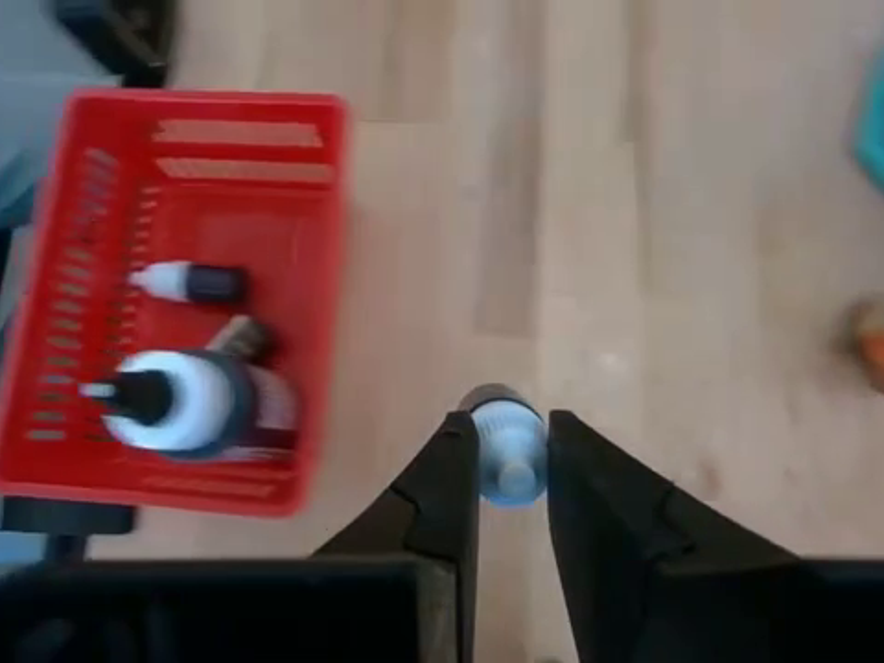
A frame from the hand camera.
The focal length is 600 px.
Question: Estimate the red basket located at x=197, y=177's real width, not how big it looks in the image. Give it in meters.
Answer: 0.113 meters

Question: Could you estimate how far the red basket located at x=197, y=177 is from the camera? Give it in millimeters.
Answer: 271 millimeters

